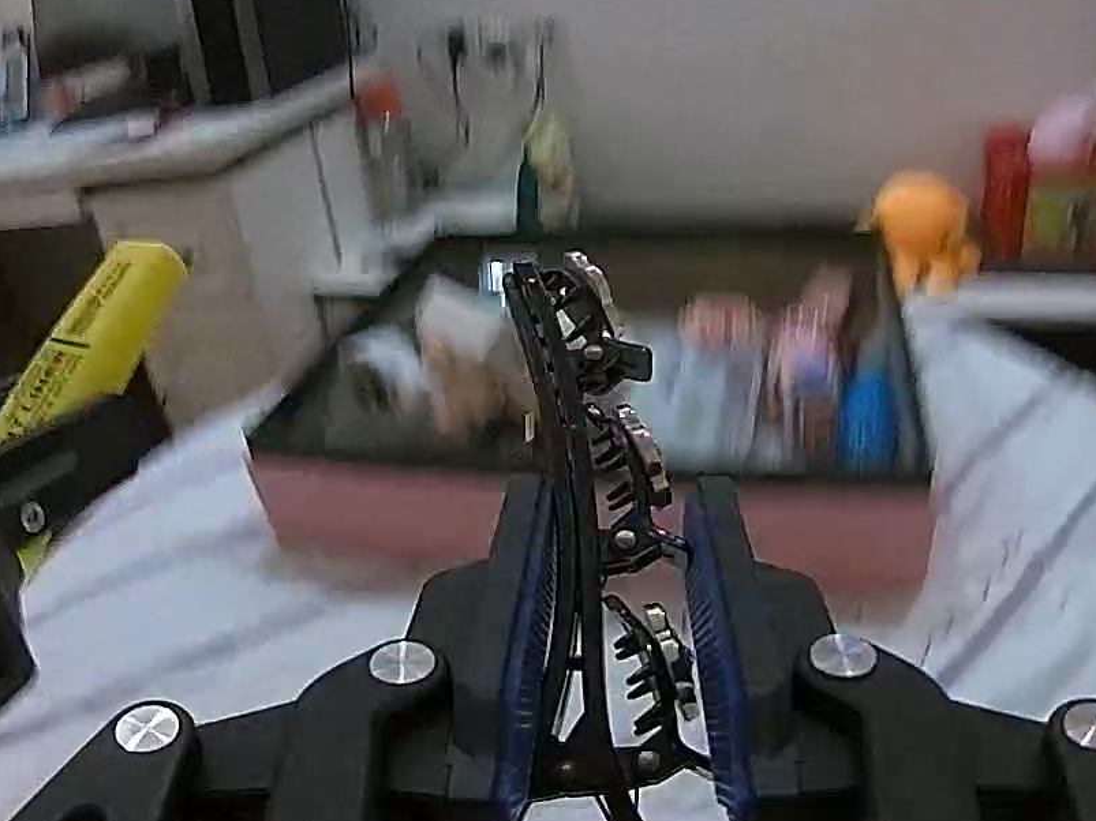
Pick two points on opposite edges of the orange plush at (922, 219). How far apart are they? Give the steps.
True size ≈ 18.4 cm
Edge pixels: (903, 173), (951, 291)
Size in the image = √((951 − 903)² + (291 − 173)²) = 127 px
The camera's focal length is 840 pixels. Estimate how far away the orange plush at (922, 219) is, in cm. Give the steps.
Distance from the camera = focal length × true size / size in the image = 840 × 18.4 / 127 = 121.7 cm
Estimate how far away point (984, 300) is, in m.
1.108
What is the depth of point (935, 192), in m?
1.156
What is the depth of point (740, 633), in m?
0.082
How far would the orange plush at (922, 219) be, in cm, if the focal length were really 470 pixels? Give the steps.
Distance from the camera = focal length × true size / size in the image = 470 × 18.4 / 127 = 68.1 cm
